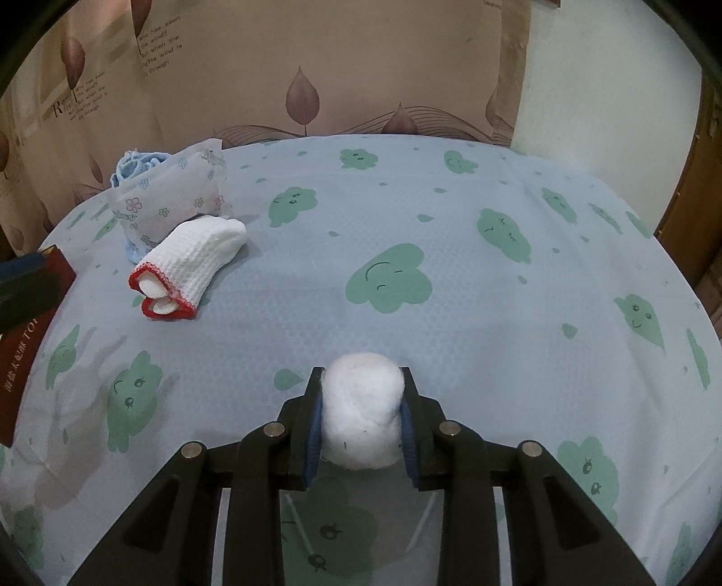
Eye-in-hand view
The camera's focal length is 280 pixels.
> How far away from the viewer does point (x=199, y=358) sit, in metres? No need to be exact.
0.13 metres
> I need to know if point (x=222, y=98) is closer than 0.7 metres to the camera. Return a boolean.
True
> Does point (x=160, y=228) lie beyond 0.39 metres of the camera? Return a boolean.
False
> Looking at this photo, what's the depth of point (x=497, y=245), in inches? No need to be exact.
7 inches
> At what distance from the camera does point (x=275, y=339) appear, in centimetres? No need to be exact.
14 centimetres
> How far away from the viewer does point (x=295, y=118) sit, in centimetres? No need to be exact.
34 centimetres
